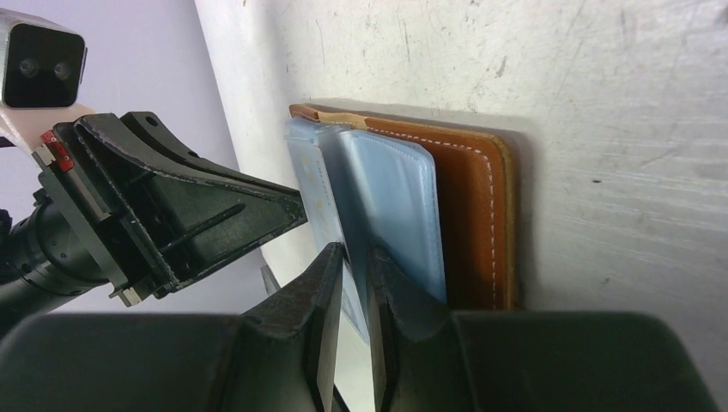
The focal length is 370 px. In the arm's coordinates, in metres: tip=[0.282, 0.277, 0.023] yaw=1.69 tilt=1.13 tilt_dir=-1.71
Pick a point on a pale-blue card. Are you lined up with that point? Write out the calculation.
Pale-blue card: at (316, 200)
Where the gripper would land if it went straight down: (385, 240)
Gap right in the picture ≈ -0.029 m
Gap up in the picture ≈ 0.008 m
Picture right, in the arm's axes = (cos(yaw), sin(yaw)) = (cos(1.69), sin(1.69)) = (-0.119, 0.993)
Picture up, in the arm's axes = (-sin(yaw), cos(yaw)) = (-0.993, -0.119)
Move = gap right × picture right + gap up × picture up = -0.029 × (-0.119, 0.993) + 0.008 × (-0.993, -0.119) = (-0.004, -0.030) m
New position = tip + move = (0.282, 0.277) + (-0.004, -0.030) = (0.278, 0.247) m
Distance to move = √((-0.004)² + (-0.030)²) = 0.030 m
Lined up (within 0.02 m)? 0.030 ≥ 0.02, so no
